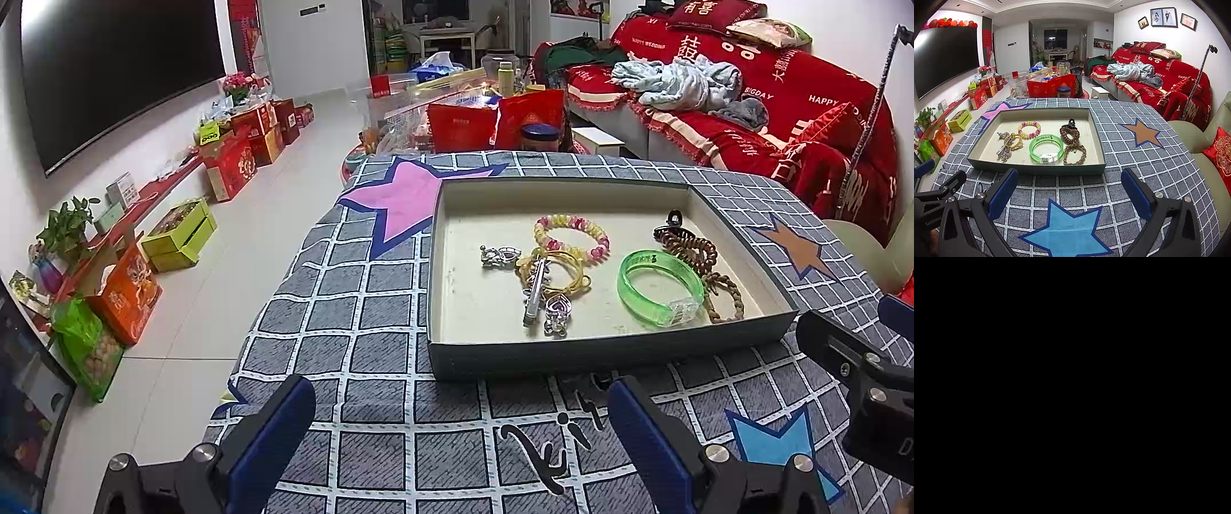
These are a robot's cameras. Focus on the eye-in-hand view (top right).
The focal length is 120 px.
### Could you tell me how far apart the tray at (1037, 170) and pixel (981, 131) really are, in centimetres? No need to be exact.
about 27 cm

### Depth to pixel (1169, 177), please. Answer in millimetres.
about 200 mm

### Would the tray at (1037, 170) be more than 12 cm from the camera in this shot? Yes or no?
yes

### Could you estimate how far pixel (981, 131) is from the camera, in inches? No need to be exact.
about 13 in

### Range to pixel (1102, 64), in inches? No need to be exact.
about 93 in

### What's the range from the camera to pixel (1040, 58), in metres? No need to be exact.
about 4.72 m

